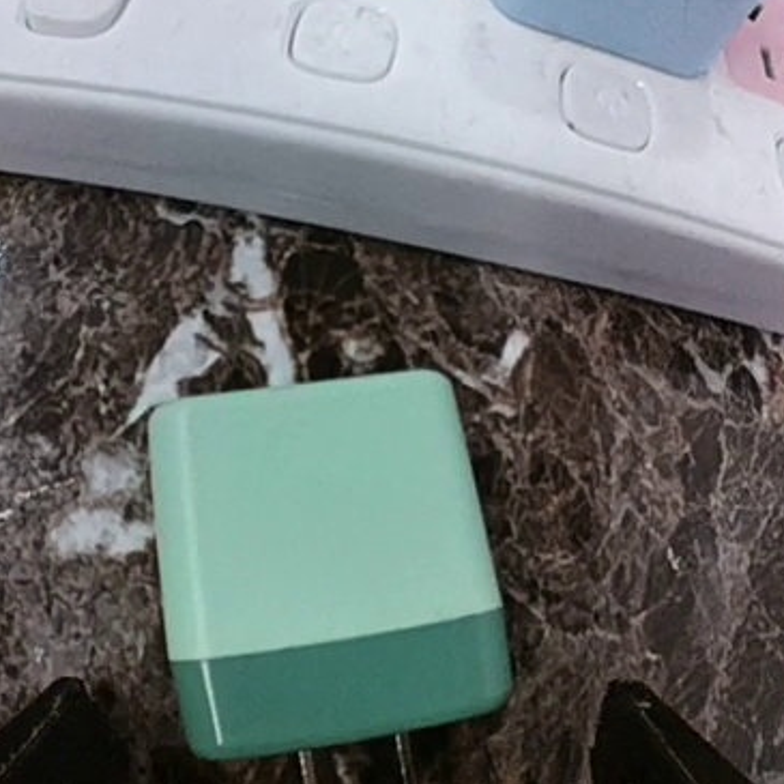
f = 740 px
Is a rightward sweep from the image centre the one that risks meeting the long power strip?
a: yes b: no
b
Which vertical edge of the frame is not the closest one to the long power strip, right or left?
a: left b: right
b
